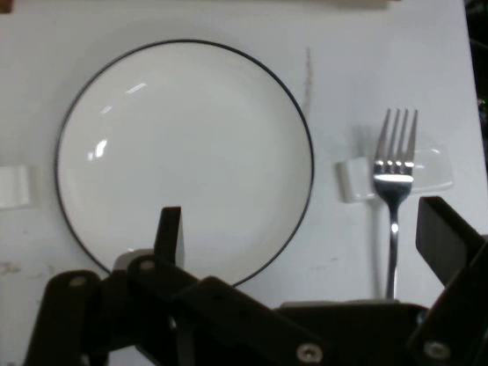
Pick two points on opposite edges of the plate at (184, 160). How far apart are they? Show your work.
Physical span ≈ 18.2 cm
Edges: (58, 143), (313, 174)
Span in pixels = √((313 - 58)² + (174 - 143)²) = 257 px
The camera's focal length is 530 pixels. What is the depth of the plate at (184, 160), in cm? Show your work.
Distance from the camera = focal length · physical span / span in pixels = 530 · 18.2 / 257 = 37.5 cm
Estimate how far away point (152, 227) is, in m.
0.393
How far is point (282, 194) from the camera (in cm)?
38.9
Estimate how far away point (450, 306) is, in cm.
10.5
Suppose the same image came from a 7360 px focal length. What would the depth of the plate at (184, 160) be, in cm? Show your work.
Distance from the camera = focal length · physical span / span in pixels = 7360 · 18.2 / 257 = 521.2 cm
